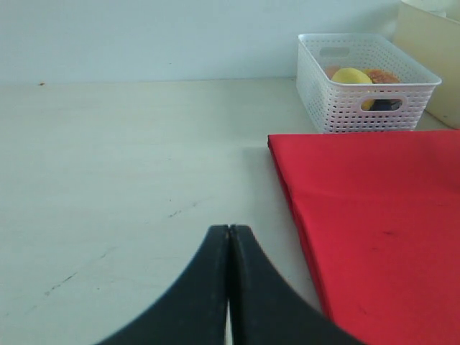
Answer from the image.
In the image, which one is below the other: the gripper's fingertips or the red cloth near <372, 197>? In the image, the gripper's fingertips are below the red cloth near <372, 197>.
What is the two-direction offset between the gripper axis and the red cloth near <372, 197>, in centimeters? You'd move 15.1 centimeters right and 10.1 centimeters down.
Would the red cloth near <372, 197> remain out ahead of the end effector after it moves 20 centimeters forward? yes
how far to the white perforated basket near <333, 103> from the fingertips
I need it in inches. Close to 15.0 inches.
